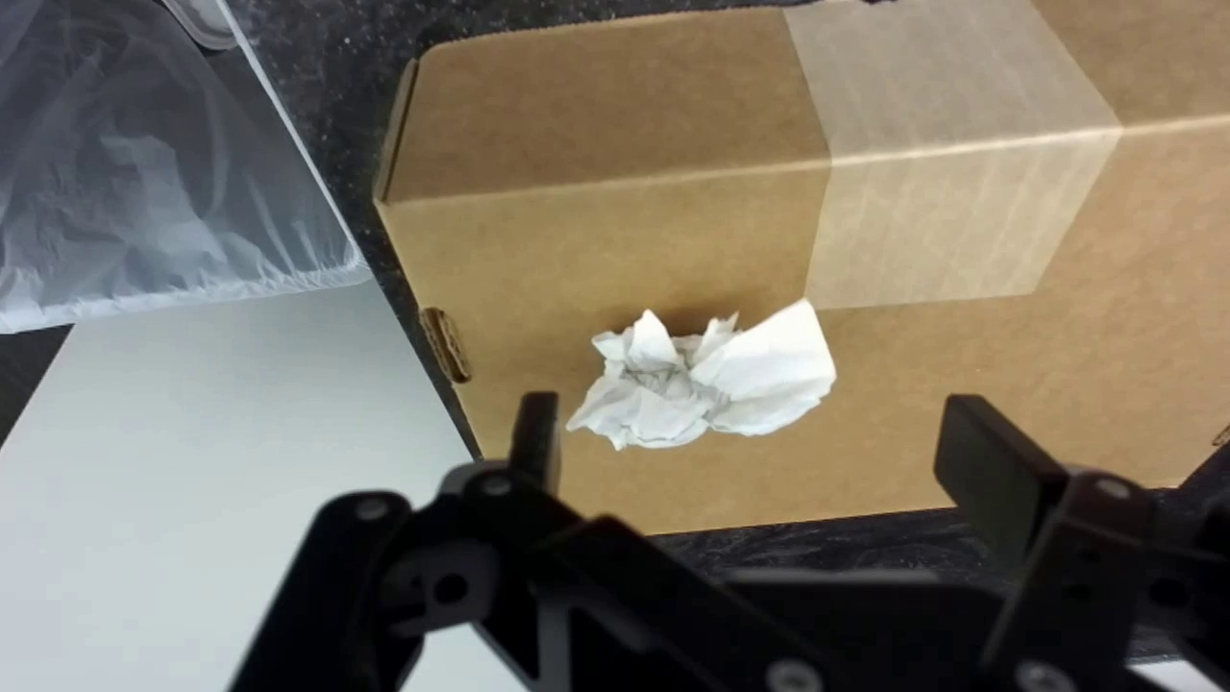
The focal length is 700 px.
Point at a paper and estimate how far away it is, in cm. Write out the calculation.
Location: (724, 381)
Edge pixels: (595, 383), (834, 366)
Size in pixels = sqrt((834 - 595)^2 + (383 - 366)^2) = 240 px
Actual size: about 7.0 cm
Distance = focal length * actual size / size in pixels = 700 * 7.0 / 240 = 20.4 cm
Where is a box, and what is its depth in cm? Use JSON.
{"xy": [937, 164], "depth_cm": 18.7}
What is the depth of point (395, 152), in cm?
20.2
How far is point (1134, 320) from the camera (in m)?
0.240
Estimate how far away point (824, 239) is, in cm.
20.4
